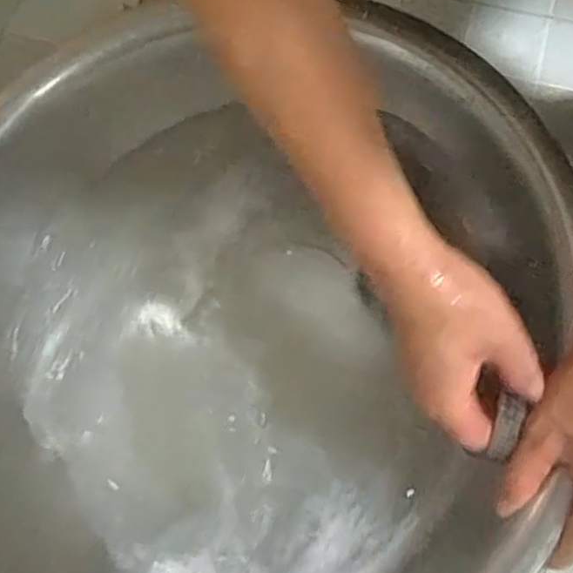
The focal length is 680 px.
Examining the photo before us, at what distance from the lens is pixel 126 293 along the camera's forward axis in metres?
0.581

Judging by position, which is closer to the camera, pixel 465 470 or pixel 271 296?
pixel 465 470

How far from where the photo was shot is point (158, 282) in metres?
0.585

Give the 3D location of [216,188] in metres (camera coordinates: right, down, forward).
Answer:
(-0.058, -0.087, 0.592)

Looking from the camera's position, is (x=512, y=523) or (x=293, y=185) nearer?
(x=512, y=523)

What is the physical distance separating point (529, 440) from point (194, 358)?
0.274m

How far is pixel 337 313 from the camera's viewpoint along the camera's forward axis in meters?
0.575

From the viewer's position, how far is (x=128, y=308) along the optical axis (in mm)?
580

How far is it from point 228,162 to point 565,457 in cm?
35.6

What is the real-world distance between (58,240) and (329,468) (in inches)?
10.73

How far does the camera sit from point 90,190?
578 millimetres

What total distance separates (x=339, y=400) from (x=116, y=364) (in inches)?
6.86

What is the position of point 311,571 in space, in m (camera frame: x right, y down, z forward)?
(0.021, 0.180, 0.497)

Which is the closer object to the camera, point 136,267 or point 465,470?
point 465,470

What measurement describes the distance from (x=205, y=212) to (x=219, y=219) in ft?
0.043

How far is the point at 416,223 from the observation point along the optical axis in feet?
1.123

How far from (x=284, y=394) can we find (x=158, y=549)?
0.416 feet

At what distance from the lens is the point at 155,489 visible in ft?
1.770

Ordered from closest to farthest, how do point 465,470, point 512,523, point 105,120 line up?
point 512,523, point 465,470, point 105,120

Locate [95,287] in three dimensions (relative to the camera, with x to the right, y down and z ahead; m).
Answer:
(-0.146, -0.006, 0.578)

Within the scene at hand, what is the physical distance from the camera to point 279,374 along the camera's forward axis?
1.829ft

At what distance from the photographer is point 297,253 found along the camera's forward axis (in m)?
0.593

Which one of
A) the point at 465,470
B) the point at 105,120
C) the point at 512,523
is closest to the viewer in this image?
the point at 512,523
